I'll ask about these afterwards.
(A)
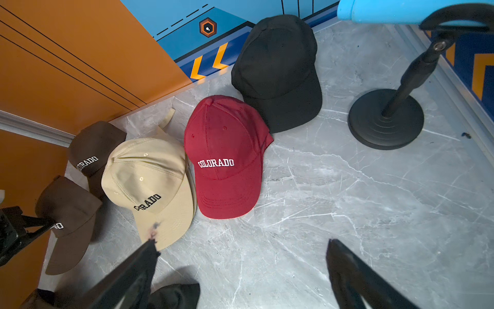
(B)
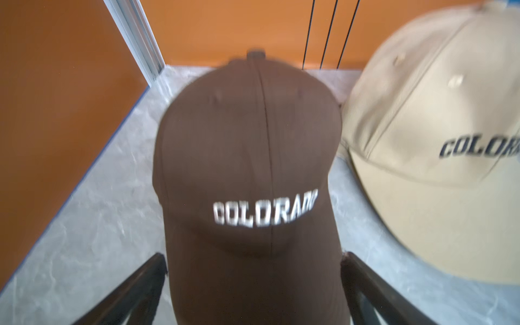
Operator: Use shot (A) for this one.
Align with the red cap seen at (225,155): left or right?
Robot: Left.
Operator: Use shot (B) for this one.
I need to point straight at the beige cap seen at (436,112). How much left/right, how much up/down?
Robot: Right 6.4 inches and up 2.0 inches.
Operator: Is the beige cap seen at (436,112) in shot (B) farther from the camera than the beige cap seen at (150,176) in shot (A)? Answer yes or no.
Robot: No.
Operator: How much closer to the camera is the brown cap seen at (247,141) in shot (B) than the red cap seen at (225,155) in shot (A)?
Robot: 9.0 inches.
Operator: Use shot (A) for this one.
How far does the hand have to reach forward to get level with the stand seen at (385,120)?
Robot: Approximately 9.8 inches.
